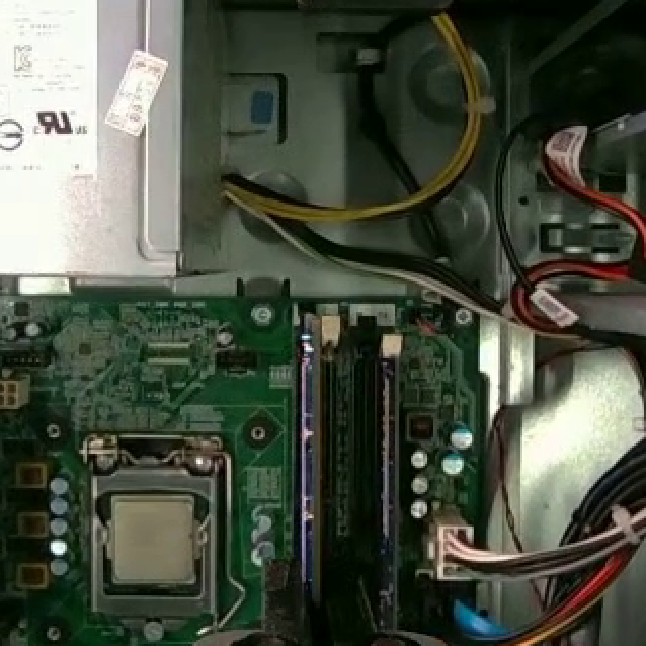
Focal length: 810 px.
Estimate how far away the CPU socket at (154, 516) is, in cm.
29.1
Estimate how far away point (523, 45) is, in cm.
29.5
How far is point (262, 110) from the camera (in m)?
0.303
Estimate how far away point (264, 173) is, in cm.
30.3
